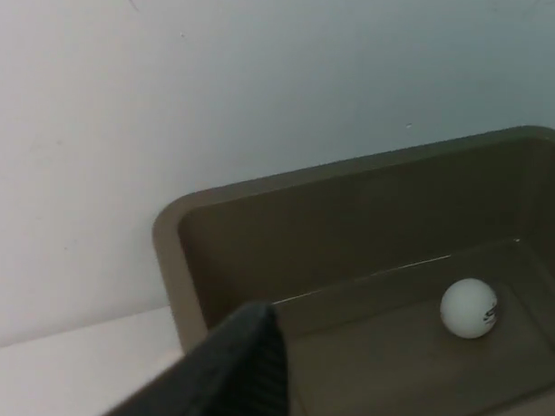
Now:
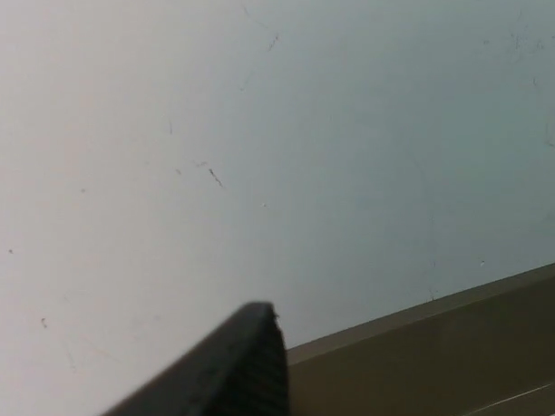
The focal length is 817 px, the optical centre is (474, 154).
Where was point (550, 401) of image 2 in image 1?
[461, 267]
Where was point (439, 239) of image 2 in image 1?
[366, 95]
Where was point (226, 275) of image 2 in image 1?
[135, 107]
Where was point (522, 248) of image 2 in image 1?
[451, 115]
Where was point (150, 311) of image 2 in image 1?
[49, 135]
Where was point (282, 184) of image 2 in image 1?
[202, 15]
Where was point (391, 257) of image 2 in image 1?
[314, 108]
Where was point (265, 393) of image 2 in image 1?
on the gripper
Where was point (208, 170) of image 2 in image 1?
out of view
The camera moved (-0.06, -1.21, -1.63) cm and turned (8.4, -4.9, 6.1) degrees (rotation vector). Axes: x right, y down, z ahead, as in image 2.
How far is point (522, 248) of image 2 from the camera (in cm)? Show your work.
In image 1: (451, 115)
Lens distortion: small
Without the rotation = (451, 115) rotated by (-8.4, 4.9, -6.1) degrees = (523, 234)
Shift in y = 234 - 248 = -14 px
Pixels from centre = 234 - 154 = 80 px
Depth = (focal length × move down - pixels from centre × move ahead) / shift = (817 × (-1.21) - 80 × (-1.63)) / (-14) = (-988.57 - (-130.4)) / (-14) = -858.17 / (-14) = 61.3 cm
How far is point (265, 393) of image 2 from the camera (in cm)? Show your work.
In image 1: it moves with the camera, so can't triangulate
Estimated depth ≈ 10.4 cm
